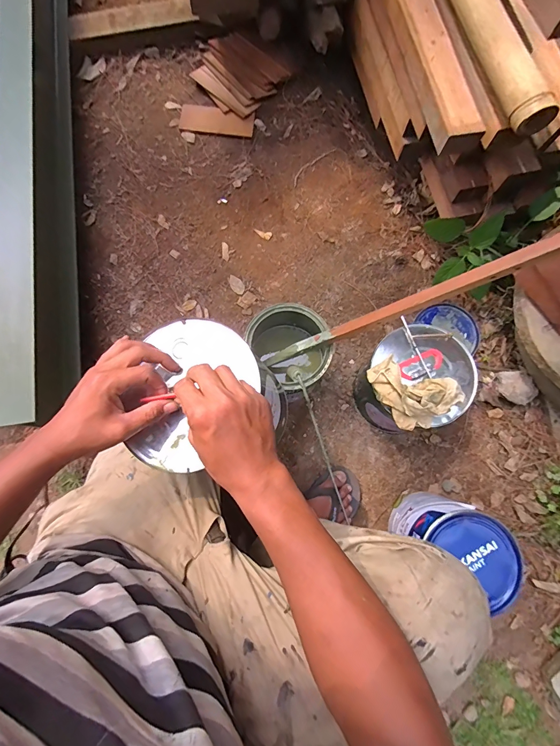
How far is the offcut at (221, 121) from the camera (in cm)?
98.6
